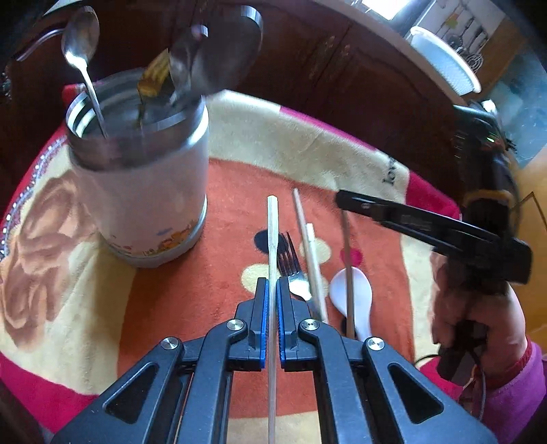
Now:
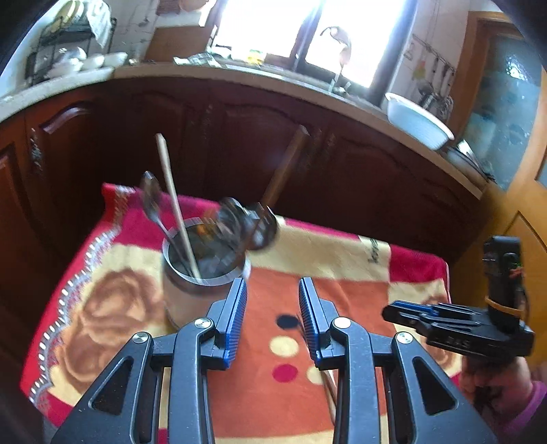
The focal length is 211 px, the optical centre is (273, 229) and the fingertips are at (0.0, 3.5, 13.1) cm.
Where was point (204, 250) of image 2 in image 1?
[141, 109]
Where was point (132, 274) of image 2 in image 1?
[73, 176]
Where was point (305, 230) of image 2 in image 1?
[307, 123]
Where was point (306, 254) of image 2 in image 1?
[305, 153]
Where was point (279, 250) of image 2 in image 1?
[268, 142]
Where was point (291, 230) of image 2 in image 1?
[288, 120]
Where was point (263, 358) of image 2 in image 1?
[231, 292]
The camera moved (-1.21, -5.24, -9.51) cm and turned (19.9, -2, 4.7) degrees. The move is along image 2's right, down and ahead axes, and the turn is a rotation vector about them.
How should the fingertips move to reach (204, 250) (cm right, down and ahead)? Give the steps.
Match in image 1: (141, 109)
Lens distortion: too large to triangulate
Depth by eye ≈ 21.6 cm
Right of the camera ≈ -7.4 cm
Down from the camera ≈ 2.3 cm
From the fingertips = (right, down, depth) - fingertips = (-7.4, 2.3, 21.6) - (0.0, 3.5, 13.1) = (-7.4, -1.2, 8.5) cm
Is that point where the fingertips would close? no
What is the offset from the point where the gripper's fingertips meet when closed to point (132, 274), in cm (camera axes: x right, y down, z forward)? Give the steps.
Match in image 1: (73, 176)
Lens distortion: too large to triangulate
Depth by eye ≈ 26.3 cm
Right of the camera ≈ -21.4 cm
Down from the camera ≈ 6.8 cm
From the fingertips = (right, down, depth) - fingertips = (-21.4, 6.8, 26.3) - (0.0, 3.5, 13.1) = (-21.4, 3.3, 13.2) cm
Is that point where the fingertips would close? no
